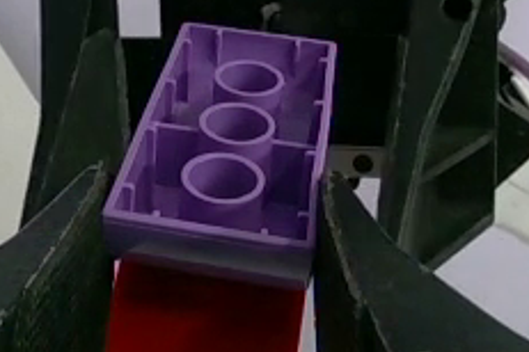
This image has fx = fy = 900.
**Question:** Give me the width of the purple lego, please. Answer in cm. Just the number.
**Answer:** 3.1

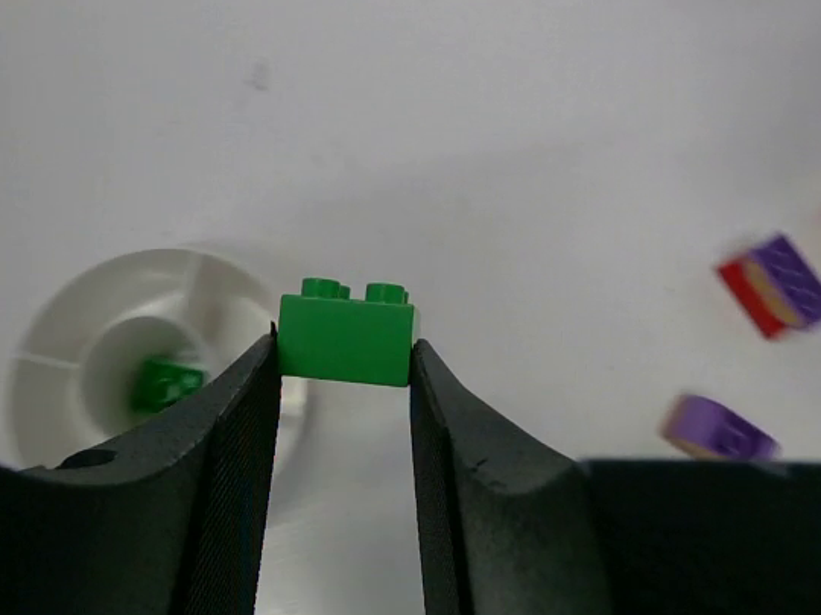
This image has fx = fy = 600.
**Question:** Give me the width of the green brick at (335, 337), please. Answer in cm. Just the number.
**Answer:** 1.9

